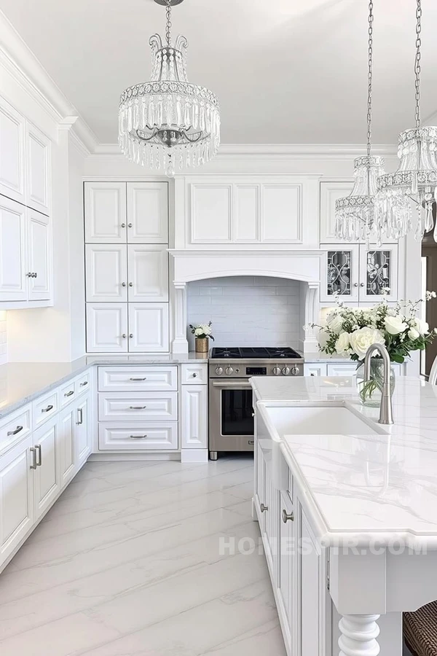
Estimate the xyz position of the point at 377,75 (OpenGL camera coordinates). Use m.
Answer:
(1.01, 1.60, -3.11)

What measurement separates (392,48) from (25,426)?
291cm

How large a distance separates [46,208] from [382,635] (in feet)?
11.4

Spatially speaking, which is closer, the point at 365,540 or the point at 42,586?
the point at 365,540

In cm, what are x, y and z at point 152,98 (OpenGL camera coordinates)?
(-24, 83, -179)

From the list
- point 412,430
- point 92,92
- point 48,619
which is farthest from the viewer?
point 92,92

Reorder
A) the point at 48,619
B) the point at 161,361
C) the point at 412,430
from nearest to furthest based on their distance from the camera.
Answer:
the point at 412,430
the point at 48,619
the point at 161,361

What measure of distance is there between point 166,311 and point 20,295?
5.36 feet

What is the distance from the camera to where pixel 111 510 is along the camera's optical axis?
3.26m

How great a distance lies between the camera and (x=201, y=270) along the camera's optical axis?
4.39 metres

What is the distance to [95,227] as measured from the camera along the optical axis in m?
4.53

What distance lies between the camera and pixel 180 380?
14.0ft

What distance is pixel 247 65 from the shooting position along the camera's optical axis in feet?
9.80

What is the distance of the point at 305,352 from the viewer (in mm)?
4594

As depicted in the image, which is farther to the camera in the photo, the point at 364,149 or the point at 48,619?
the point at 364,149

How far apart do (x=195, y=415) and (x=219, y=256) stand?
1.42 metres

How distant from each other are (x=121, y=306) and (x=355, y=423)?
117 inches

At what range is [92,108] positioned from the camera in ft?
11.9

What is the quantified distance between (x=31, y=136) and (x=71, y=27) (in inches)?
37.0

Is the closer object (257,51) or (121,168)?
(257,51)

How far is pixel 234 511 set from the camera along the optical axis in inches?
127

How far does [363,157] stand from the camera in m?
2.60

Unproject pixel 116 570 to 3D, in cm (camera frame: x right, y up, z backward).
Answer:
(-53, -125, -253)
